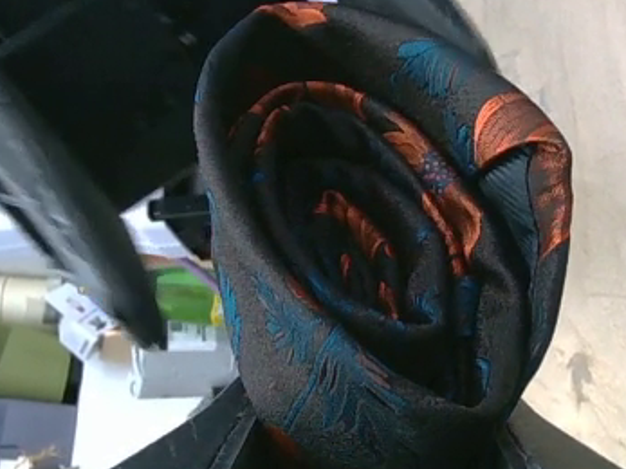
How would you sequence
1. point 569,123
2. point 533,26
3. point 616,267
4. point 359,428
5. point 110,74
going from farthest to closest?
point 533,26, point 569,123, point 616,267, point 110,74, point 359,428

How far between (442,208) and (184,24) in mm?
99

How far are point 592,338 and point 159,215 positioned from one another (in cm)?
23.2

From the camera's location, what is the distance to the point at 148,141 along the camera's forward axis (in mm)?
186

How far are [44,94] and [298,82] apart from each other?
82 mm

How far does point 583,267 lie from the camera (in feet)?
0.972

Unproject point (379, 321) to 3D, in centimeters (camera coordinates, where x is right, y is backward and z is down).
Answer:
(1.0, -10.0, 1.2)

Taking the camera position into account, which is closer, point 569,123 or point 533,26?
point 569,123

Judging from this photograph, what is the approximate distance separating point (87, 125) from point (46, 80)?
0.045 feet

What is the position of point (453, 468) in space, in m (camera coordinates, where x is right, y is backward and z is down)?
(0.021, -0.101, 0.034)

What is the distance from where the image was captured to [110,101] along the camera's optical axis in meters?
0.180

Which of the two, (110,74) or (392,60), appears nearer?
(392,60)

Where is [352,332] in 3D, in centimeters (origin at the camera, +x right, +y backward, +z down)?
(0.6, -9.9, 1.4)

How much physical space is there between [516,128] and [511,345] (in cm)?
3.3

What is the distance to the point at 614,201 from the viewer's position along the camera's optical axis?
284 millimetres

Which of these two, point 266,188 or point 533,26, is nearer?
point 266,188

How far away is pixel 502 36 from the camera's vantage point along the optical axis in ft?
1.287

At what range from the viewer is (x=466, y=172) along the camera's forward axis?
0.111 m

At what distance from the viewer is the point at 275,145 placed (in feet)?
0.369

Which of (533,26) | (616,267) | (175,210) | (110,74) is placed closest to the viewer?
(110,74)

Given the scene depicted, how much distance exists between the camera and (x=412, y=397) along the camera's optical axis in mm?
92

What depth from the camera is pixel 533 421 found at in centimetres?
10.3

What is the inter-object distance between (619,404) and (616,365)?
1.6 cm
